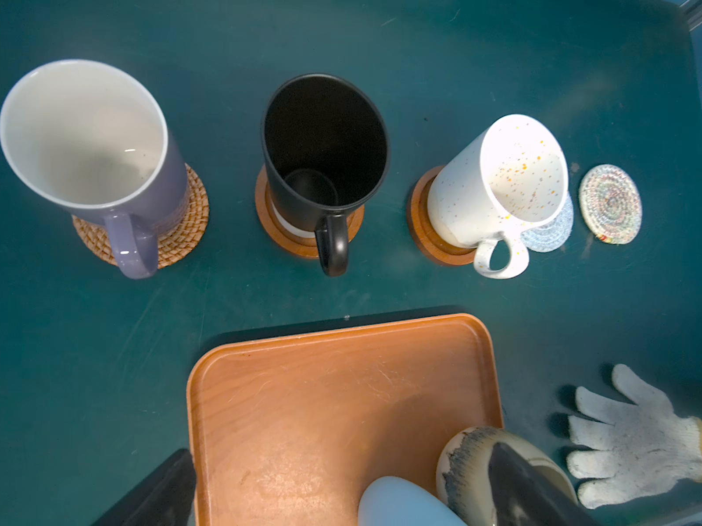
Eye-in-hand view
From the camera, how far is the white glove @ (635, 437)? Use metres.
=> 0.368
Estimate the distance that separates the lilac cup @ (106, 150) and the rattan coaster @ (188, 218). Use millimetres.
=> 74
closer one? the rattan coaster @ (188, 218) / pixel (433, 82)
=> rattan coaster @ (188, 218)
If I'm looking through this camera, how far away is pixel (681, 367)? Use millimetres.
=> 420
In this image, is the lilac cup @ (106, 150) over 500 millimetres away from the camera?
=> No
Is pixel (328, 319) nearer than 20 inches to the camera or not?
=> Yes
